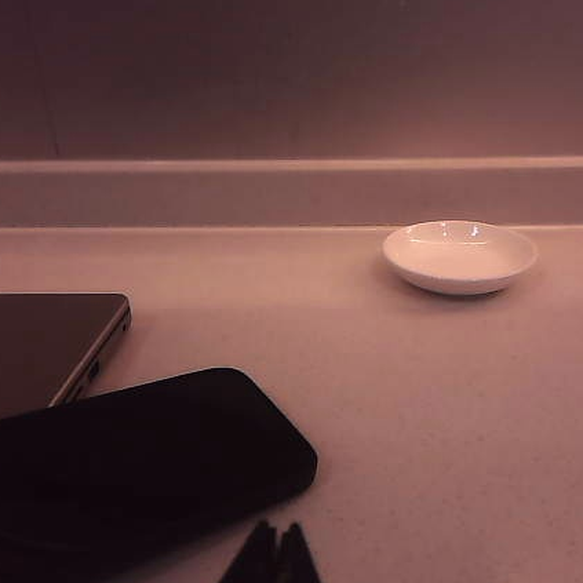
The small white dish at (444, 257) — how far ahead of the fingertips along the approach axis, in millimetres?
Approx. 338 millimetres
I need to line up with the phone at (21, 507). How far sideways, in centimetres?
10 centimetres left
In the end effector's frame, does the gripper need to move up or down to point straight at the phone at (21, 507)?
Down
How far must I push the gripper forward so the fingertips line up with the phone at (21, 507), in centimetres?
Approx. 9 centimetres
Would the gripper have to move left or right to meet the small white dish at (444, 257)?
Right
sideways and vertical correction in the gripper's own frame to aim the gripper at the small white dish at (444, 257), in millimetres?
76 millimetres right; 121 millimetres down
